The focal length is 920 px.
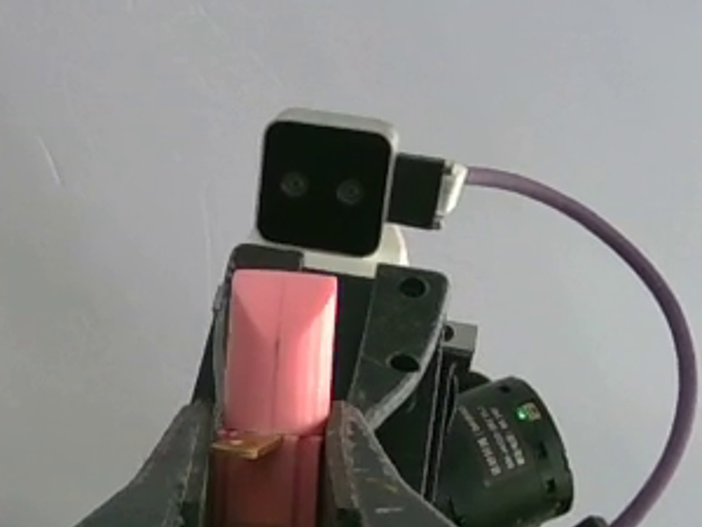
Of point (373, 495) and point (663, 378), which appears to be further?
point (663, 378)

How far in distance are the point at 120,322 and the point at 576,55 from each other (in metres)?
0.47

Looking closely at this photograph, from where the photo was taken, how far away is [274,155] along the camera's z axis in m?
0.29

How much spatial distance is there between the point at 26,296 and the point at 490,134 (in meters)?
0.43

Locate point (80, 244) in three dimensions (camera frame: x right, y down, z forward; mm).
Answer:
(-237, -16, 791)

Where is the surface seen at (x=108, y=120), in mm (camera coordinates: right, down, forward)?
(-212, -124, 795)

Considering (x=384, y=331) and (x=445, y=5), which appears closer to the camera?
(x=384, y=331)

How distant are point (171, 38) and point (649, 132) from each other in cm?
42.8

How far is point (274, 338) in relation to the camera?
134 mm

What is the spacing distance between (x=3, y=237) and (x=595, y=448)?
559 millimetres

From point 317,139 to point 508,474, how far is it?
135 mm

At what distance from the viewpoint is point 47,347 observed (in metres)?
0.79

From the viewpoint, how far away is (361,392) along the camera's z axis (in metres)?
0.22

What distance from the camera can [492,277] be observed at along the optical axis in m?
0.83

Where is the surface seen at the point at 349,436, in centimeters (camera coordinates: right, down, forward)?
(0.0, 2.4, 12.6)

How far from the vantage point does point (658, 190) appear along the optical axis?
839mm

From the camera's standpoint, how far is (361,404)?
0.22 metres

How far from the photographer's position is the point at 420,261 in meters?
0.82

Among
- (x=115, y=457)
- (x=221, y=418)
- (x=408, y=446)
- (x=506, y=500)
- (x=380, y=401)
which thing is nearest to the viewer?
(x=221, y=418)

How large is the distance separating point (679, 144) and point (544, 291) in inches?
6.98

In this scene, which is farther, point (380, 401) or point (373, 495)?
point (380, 401)

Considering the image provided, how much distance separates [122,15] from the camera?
2.612 ft

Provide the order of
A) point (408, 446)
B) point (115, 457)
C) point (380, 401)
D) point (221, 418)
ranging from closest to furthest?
point (221, 418)
point (380, 401)
point (408, 446)
point (115, 457)
